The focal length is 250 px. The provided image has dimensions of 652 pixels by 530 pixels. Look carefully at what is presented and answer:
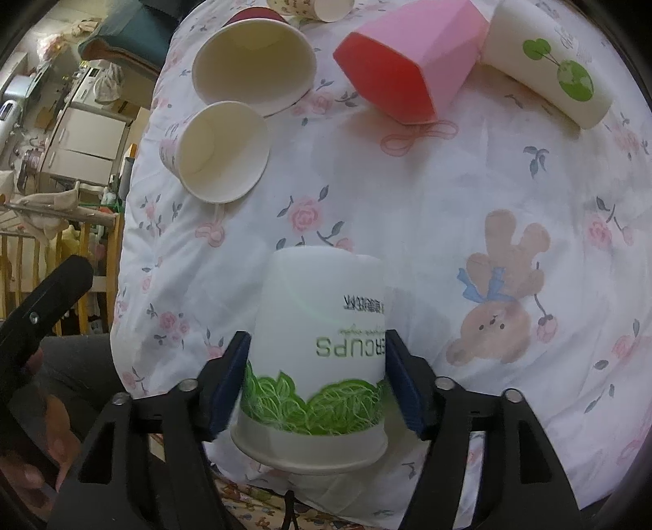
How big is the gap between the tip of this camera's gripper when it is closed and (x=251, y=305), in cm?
5.6

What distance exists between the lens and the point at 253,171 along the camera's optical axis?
169 millimetres

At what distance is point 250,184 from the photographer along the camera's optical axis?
0.556 ft

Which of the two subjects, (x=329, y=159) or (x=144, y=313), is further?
(x=144, y=313)

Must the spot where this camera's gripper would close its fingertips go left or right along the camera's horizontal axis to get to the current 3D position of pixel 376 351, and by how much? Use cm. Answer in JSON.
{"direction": "right", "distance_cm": 2.2}

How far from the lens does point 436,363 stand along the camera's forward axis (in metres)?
0.11

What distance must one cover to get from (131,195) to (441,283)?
33.9cm

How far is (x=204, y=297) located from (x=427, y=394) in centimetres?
16.7

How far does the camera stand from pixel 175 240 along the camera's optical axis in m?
0.21

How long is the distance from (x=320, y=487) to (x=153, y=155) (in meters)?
0.37

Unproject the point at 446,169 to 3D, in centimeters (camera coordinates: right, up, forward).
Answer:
(6.9, 5.4, 11.3)

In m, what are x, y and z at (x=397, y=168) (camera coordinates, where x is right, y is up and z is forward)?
(0.046, 0.057, 0.127)

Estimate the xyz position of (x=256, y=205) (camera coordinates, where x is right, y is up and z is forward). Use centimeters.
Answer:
(-4.2, 4.6, 16.9)

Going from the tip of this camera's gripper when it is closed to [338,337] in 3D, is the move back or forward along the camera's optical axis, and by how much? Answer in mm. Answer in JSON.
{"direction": "back", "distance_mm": 46}

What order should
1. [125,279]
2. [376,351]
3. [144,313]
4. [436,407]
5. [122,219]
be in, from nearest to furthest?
[436,407] → [376,351] → [144,313] → [125,279] → [122,219]

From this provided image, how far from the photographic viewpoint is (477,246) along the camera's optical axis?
0.10m

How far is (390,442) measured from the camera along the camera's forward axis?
4.15 inches

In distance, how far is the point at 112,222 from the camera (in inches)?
43.81

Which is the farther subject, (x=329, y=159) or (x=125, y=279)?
(x=125, y=279)

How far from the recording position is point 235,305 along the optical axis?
16.7 centimetres

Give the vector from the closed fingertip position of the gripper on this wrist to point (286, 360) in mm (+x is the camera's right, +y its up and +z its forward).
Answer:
(-11, 6, -48)

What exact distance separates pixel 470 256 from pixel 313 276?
0.255 ft

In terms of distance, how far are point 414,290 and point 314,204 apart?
0.258 ft

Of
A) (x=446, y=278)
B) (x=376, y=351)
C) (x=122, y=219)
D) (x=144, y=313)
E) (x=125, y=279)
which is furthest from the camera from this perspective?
(x=122, y=219)

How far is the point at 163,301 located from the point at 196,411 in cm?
16.9

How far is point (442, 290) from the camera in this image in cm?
11.1

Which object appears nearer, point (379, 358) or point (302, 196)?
point (379, 358)
